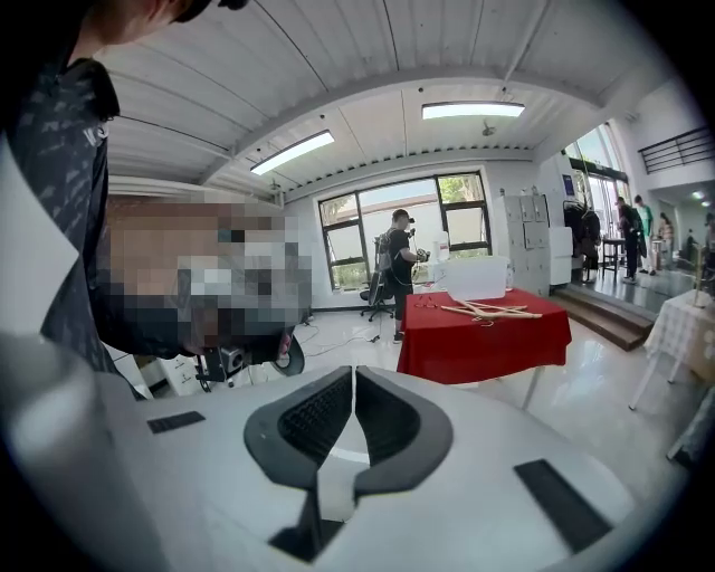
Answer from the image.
the white box at (475,277) z-depth = 0.90 m
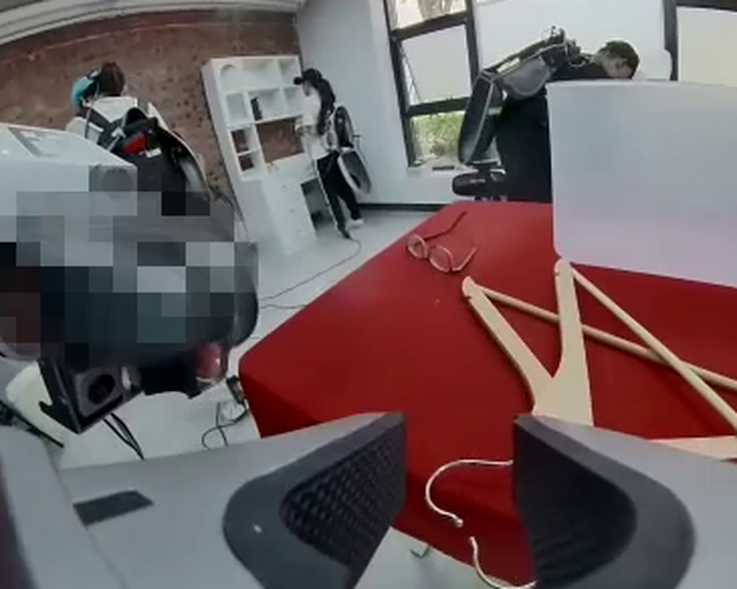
point (346,263) z-depth = 2.64 m
